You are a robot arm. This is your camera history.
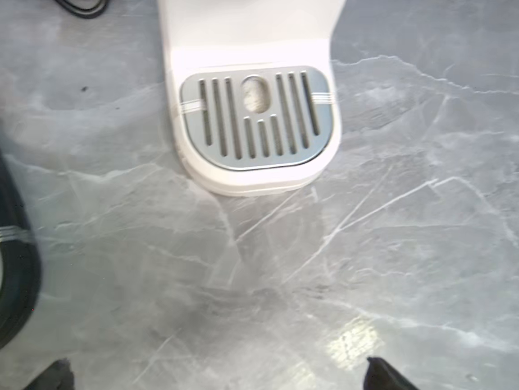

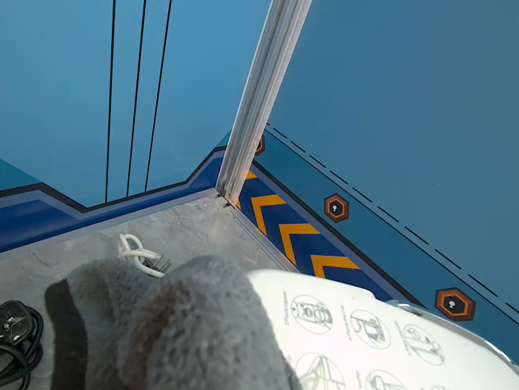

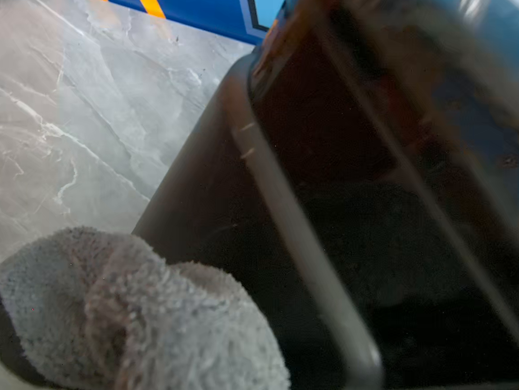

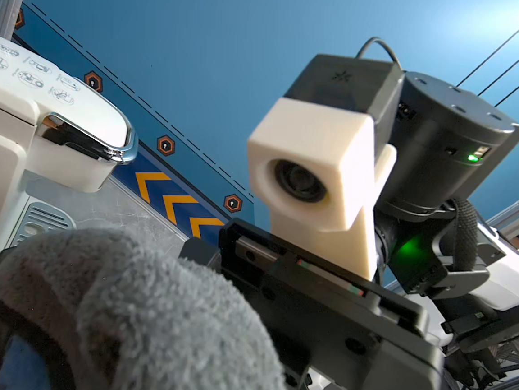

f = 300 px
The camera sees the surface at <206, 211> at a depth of 29.0 in.
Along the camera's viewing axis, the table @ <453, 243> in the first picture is 9.0 in out.
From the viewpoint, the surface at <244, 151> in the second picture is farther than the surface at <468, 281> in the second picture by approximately 7.3 in.
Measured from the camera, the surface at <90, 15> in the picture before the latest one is 13.4 in away.
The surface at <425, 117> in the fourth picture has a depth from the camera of 7.0 in.
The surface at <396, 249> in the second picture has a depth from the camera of 19.2 in.
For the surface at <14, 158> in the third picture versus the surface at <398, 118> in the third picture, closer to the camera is the surface at <398, 118> in the third picture.
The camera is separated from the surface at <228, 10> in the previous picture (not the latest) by 19.0 in.
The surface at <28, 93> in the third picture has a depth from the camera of 10.0 in.
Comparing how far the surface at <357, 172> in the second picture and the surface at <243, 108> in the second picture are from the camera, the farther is the surface at <243, 108> in the second picture.
